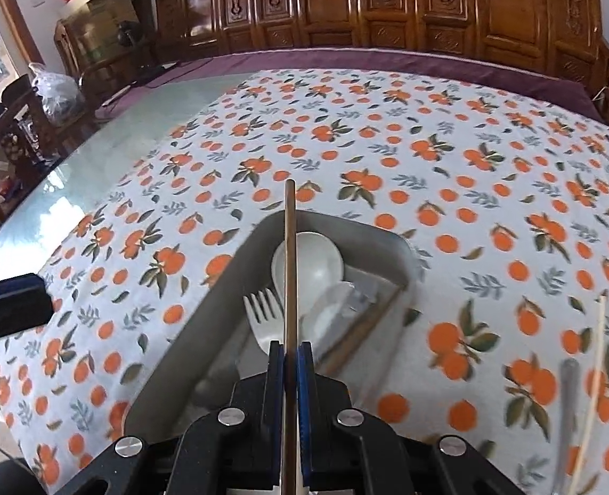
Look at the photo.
- the spot at (x=91, y=217) vs the spot at (x=416, y=317), which is further away
= spot at (x=91, y=217)
- the spot at (x=74, y=427) vs the spot at (x=39, y=342), which is further away
= spot at (x=39, y=342)
- the spot at (x=552, y=212) vs the spot at (x=100, y=170), which is further away
= spot at (x=100, y=170)
- What depth would a depth sensor at the camera report for the spot at (x=447, y=287) (millimeters)?
= 246
- The spot at (x=447, y=287) is how far from the spot at (x=100, y=170) (millimeters)?
= 607
- So how far is the spot at (x=552, y=212) from the spot at (x=74, y=427) (millimeters)?
= 518
- Estimate the true distance between the spot at (x=416, y=317) and the spot at (x=39, y=342). In millimeters, please.
= 400
